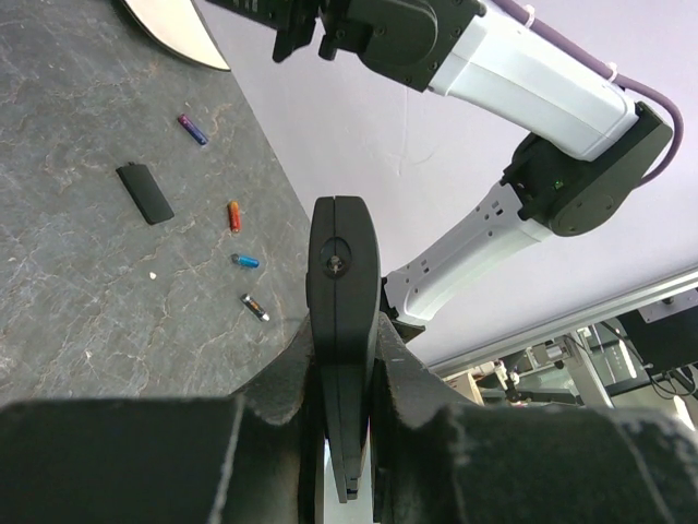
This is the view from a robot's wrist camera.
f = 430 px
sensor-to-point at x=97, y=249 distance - 32cm
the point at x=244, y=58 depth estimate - 77cm
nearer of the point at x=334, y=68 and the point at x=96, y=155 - the point at x=96, y=155
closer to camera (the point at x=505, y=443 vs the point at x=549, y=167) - the point at x=505, y=443
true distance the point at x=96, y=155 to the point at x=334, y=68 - 51cm
